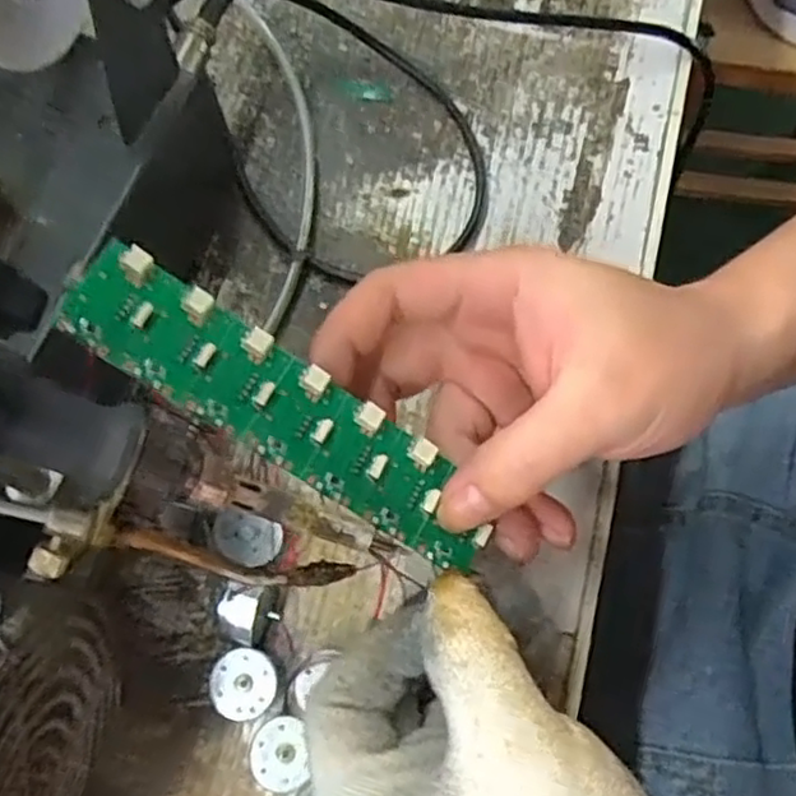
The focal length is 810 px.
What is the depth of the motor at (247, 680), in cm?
28.5
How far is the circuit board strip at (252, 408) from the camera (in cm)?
23.8
